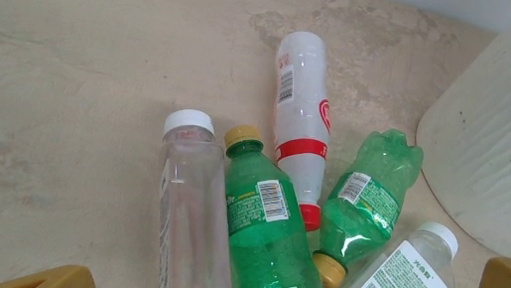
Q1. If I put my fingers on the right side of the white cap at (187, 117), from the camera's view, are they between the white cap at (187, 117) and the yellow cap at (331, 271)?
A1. yes

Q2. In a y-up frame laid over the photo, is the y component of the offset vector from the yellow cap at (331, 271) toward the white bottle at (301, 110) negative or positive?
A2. positive

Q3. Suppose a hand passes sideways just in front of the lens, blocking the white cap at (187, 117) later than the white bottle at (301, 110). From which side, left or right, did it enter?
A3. right

